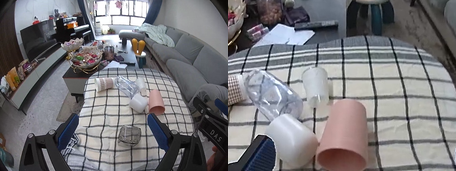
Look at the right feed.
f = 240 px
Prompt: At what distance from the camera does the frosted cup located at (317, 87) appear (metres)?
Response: It's about 0.442 metres away.

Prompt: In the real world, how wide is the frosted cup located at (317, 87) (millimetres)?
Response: Best guess: 45 millimetres.

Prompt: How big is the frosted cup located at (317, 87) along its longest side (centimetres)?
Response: Roughly 7.8 centimetres at its longest.

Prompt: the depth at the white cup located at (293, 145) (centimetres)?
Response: 32.9 centimetres or so.

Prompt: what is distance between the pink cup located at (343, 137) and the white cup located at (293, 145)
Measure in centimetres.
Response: Just about 7.5 centimetres.

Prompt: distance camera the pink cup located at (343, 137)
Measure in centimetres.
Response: Looks like 32.7 centimetres.

